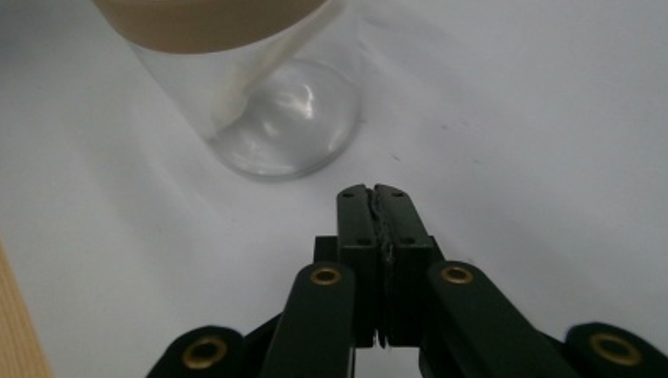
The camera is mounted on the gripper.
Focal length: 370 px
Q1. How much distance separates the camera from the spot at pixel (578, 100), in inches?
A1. From the lens, the spot at pixel (578, 100) is about 6.7 in away.

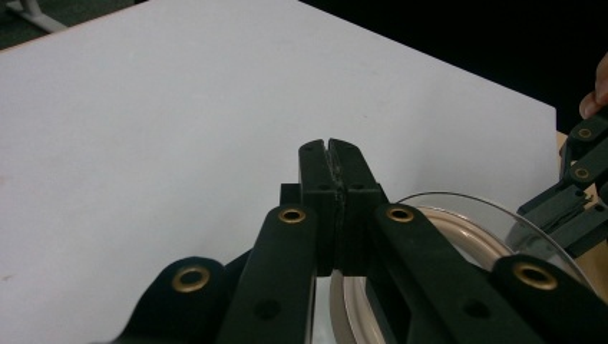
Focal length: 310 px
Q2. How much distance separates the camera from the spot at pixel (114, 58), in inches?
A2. From the lens, the spot at pixel (114, 58) is about 11.9 in away.

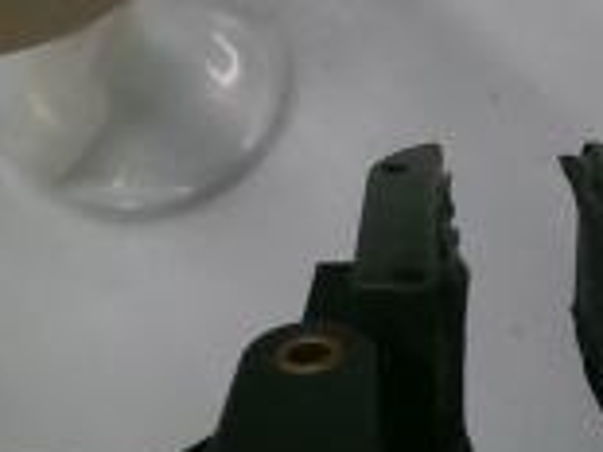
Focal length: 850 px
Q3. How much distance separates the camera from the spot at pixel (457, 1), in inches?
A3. From the lens, the spot at pixel (457, 1) is about 9.1 in away.

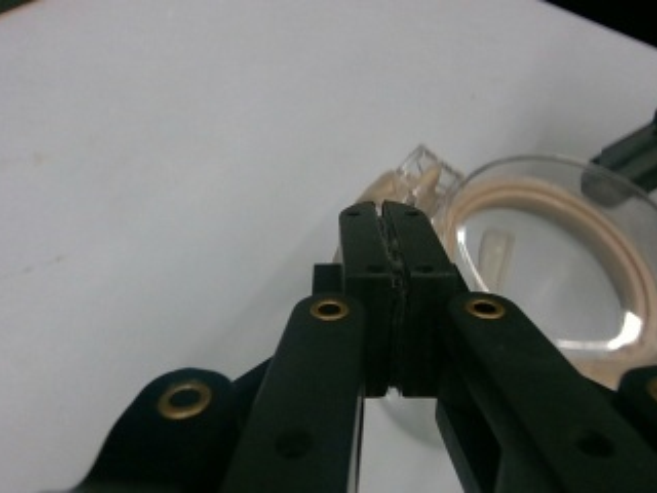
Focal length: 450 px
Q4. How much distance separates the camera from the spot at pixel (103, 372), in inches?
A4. From the lens, the spot at pixel (103, 372) is about 7.7 in away.

